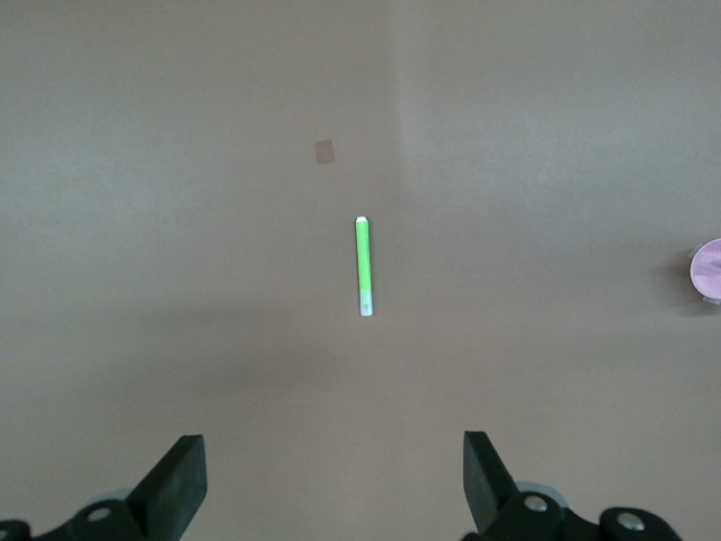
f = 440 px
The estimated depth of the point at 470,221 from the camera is 22.8 in.
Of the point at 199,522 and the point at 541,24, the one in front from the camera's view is the point at 541,24.
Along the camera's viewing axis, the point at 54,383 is 24.5 in out.
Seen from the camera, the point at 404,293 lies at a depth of 23.4 in.
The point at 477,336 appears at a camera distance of 23.6 in.
